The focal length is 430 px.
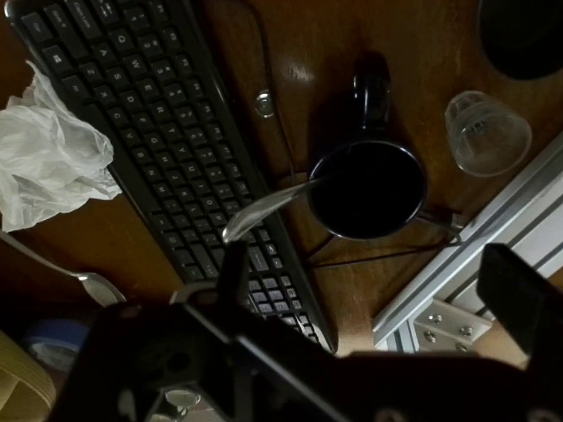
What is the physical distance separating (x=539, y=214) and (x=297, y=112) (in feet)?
0.740

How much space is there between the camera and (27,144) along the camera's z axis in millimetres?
375

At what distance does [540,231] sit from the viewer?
1.253 ft

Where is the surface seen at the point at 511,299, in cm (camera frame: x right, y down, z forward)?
(7.3, 2.8, 13.7)

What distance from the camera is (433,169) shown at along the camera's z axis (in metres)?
0.390

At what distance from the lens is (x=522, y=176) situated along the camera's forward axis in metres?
0.381

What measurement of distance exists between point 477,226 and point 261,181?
0.689 feet

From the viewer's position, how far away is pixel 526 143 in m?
0.308

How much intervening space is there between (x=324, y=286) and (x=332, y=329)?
79mm

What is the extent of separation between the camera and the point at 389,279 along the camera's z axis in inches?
18.88

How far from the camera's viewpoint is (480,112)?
0.298 m

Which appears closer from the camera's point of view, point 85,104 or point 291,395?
point 291,395

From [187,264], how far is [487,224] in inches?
11.78

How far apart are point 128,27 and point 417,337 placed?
415 mm

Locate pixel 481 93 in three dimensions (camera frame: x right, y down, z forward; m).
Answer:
(0.157, -0.092, 0.338)

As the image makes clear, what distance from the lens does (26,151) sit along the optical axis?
0.378 meters

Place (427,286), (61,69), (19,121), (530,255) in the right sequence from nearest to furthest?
(61,69), (19,121), (530,255), (427,286)

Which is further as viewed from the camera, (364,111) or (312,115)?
(312,115)

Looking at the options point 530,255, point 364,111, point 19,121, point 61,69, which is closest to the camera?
point 364,111

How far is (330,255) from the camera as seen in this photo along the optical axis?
0.460 metres

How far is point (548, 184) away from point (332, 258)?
0.689ft

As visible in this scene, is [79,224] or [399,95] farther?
[79,224]

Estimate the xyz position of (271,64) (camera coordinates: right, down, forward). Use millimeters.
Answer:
(-8, -116, 341)
